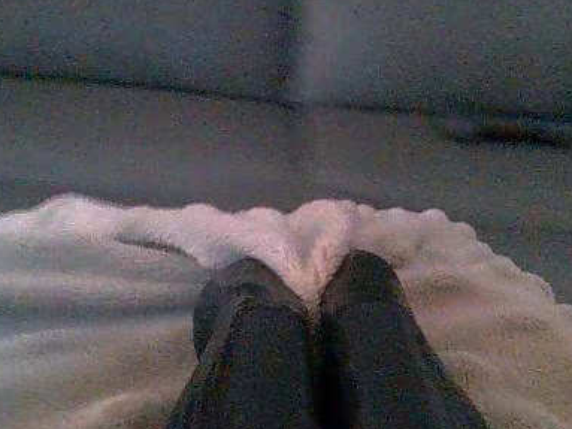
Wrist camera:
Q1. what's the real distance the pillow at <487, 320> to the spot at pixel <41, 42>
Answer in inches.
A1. That's roughly 38.5 in.

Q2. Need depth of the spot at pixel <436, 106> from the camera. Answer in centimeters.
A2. It's about 100.0 cm away.

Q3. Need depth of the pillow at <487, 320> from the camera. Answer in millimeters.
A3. Roughly 113 mm.

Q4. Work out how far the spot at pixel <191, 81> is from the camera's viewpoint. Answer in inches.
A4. Its depth is about 38.2 in.

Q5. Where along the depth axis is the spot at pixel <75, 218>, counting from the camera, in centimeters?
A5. That's 13.0 cm.

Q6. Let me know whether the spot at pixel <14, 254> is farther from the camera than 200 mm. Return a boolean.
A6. false

